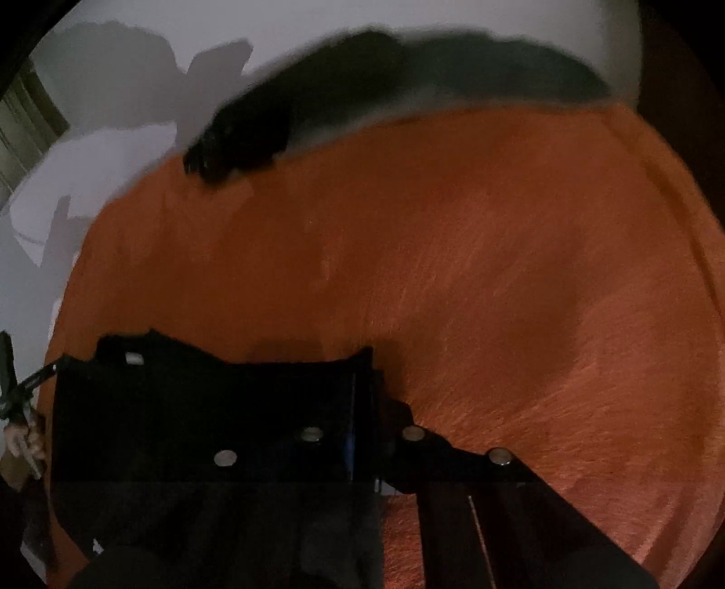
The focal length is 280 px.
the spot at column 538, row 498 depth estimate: 0.05 metres
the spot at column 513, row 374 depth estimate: 0.13 metres
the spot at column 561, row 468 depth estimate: 0.10 metres
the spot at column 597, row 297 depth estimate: 0.13 metres
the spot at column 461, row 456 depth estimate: 0.07 metres
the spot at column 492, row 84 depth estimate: 0.18 metres
